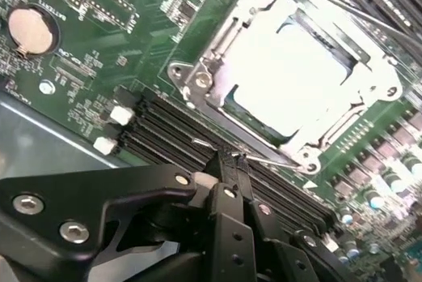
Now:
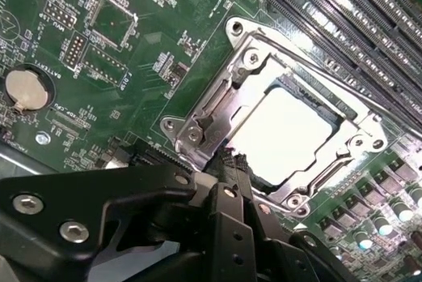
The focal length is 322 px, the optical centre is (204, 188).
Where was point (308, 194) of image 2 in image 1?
[319, 147]
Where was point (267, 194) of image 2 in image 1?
[277, 148]
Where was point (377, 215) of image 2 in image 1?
[388, 171]
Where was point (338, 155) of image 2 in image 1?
[351, 105]
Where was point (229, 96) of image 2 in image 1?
[239, 36]
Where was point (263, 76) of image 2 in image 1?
[275, 13]
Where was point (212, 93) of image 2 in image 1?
[221, 33]
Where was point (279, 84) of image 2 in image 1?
[291, 23]
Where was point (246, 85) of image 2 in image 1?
[257, 23]
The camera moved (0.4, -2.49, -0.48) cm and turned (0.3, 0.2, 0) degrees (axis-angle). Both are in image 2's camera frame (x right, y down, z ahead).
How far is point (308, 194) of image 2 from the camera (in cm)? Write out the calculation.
Same point in image 1: (319, 147)
Lens distortion: small
With the camera's turn undone = (319, 147) rotated by (-0.3, -0.2, 0) degrees = (318, 149)
Shift in y = 149 − 194 = -45 px
Pixels from centre = 149 − 188 = -39 px
Depth = (focal length × move down − pixels from centre × move ahead) ÷ shift = (322 × (-2.49) − (-39) × (-0.48)) ÷ (-45) = (-801.78 − 18.72) ÷ (-45) = -820.5 ÷ (-45) = 18.2 cm
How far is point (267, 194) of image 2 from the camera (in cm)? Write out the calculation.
Same point in image 1: (277, 148)
Lens distortion: small
With the camera's turn undone = (277, 148) rotated by (-0.3, -0.2, 0) degrees = (276, 150)
Shift in y = 150 − 194 = -44 px
Pixels from centre = 150 − 188 = -38 px
Depth = (focal length × move down − pixels from centre × move ahead) ÷ shift = (322 × (-2.49) − (-38) × (-0.48)) ÷ (-44) = (-801.78 − 18.24) ÷ (-44) = -820.02 ÷ (-44) = 18.6 cm
